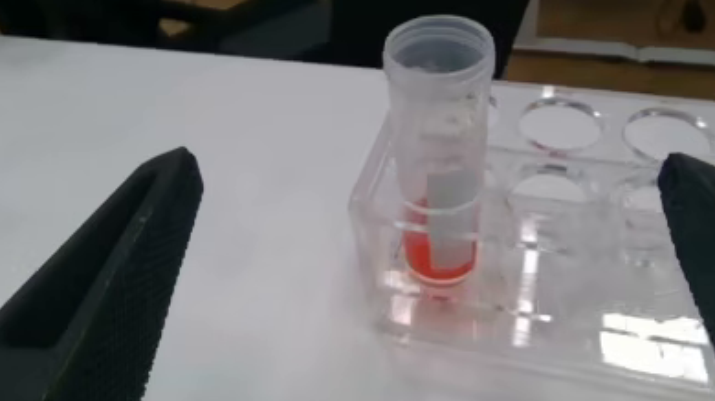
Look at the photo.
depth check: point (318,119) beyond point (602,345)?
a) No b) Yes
b
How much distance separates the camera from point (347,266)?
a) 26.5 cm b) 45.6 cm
a
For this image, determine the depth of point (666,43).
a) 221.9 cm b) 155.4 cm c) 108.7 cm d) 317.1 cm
b
